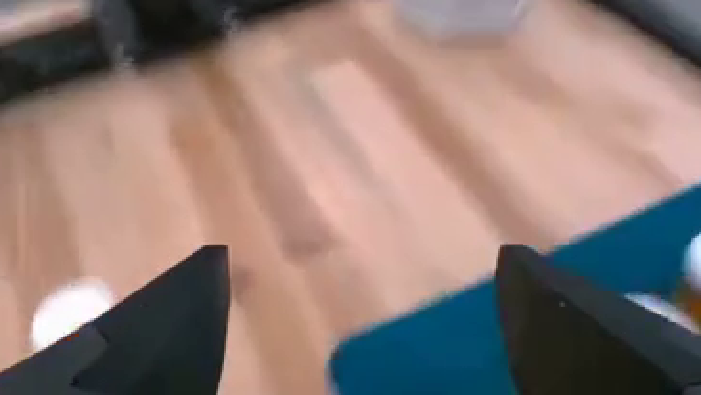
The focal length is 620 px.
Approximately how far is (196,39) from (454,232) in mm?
326

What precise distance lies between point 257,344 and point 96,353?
1.059 ft

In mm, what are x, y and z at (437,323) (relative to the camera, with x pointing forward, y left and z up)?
(333, -45, -65)

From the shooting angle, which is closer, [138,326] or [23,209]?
[138,326]

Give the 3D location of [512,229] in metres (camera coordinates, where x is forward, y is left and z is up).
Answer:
(0.422, -0.106, -0.020)

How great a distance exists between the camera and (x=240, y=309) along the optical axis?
393 millimetres

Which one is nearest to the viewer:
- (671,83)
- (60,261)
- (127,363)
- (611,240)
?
(127,363)

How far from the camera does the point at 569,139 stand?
0.47 metres

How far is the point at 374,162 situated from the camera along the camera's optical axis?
1.544 feet

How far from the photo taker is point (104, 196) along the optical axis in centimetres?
46.7

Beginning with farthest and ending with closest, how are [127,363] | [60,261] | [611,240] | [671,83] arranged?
[671,83] > [60,261] > [611,240] > [127,363]

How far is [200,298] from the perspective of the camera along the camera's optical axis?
82 mm

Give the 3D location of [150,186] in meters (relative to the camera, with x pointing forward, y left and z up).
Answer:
(0.470, 0.156, 0.008)

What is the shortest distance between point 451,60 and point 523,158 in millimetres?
128

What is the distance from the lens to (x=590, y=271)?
0.36m

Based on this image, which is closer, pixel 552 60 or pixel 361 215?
pixel 361 215

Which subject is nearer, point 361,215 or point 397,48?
point 361,215

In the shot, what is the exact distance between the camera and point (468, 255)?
1.347 feet

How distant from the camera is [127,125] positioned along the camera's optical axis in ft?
1.71

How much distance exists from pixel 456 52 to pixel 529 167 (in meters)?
0.15

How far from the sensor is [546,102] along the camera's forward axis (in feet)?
1.64

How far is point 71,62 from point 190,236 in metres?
0.24

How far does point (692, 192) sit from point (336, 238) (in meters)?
0.21
